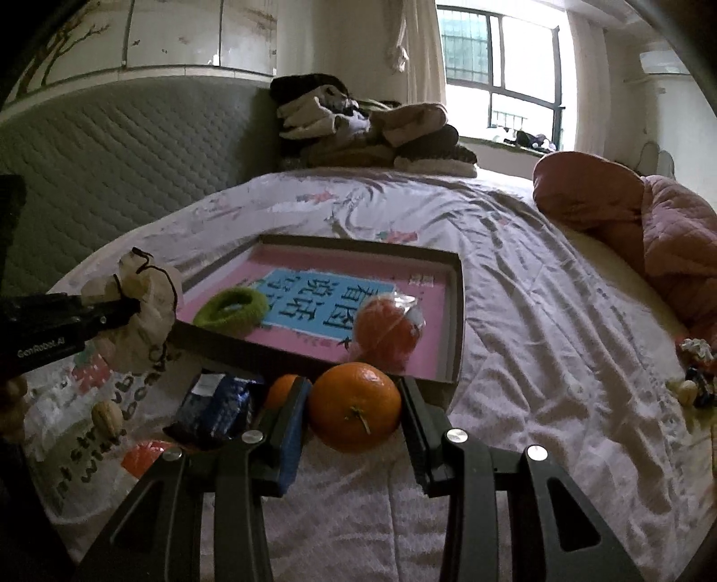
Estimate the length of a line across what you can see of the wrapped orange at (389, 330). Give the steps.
Actual size ≈ 4.8 cm
Opposite edges: (355, 317), (418, 341)
Size in pixels = √((418 - 355)² + (341 - 317)²) = 67 px
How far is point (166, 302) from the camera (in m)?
0.149
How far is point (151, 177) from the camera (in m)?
0.633
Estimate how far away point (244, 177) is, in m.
1.058
